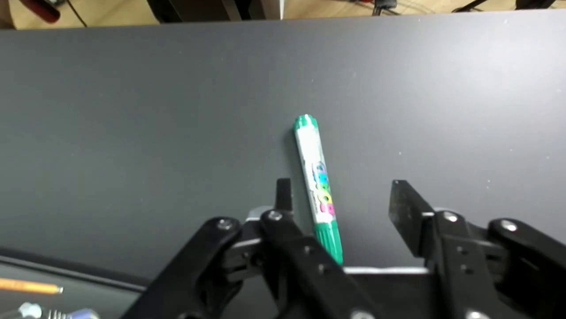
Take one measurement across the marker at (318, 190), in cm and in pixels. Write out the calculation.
Physical span ≈ 1.8 cm
Edge pixels: (307, 193), (330, 188)
Span in pixels = √((330 − 307)² + (193 − 188)²) = 24 px
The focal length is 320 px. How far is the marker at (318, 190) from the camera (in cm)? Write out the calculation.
Distance from the camera = focal length × physical span ÷ span in pixels = 320 × 1.8 ÷ 24 = 24.0 cm
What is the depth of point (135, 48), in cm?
31.2
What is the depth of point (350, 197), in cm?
26.1
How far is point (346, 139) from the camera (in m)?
0.271
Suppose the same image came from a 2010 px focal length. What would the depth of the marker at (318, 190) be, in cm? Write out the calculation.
Distance from the camera = focal length × physical span ÷ span in pixels = 2010 × 1.8 ÷ 24 = 150.8 cm
